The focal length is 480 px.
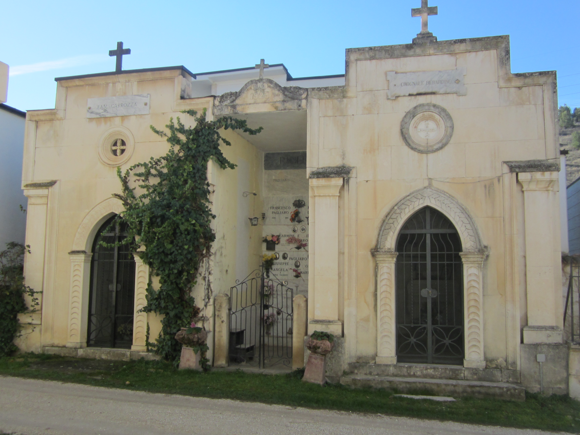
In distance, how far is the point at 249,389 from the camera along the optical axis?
296 inches

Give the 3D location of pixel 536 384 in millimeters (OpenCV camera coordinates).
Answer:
(3869, 2623, 7474)

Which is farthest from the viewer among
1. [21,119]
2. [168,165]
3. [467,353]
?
[21,119]

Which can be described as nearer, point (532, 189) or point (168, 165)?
point (532, 189)

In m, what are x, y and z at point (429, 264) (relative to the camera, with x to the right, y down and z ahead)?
(2.41, 0.80, 8.27)

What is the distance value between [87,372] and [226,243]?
11.4ft

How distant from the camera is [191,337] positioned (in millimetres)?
8471

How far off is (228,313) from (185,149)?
3296 mm

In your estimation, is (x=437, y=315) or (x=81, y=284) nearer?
(x=437, y=315)

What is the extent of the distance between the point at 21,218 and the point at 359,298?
8.83 meters

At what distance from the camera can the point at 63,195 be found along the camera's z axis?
1018cm

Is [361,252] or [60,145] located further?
[60,145]

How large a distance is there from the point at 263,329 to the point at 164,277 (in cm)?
321

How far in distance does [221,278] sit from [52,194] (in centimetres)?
404

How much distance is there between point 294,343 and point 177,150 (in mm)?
4402

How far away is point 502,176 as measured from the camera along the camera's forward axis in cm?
803

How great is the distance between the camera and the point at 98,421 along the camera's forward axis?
6.10 meters

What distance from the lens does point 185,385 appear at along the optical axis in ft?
25.3

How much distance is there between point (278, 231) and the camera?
38.1ft

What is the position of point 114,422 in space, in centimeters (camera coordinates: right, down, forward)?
(-220, 258, 606)

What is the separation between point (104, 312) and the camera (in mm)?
10057

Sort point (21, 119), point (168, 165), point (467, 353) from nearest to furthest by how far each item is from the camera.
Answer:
point (467, 353)
point (168, 165)
point (21, 119)

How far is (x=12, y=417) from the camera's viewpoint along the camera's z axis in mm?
6206
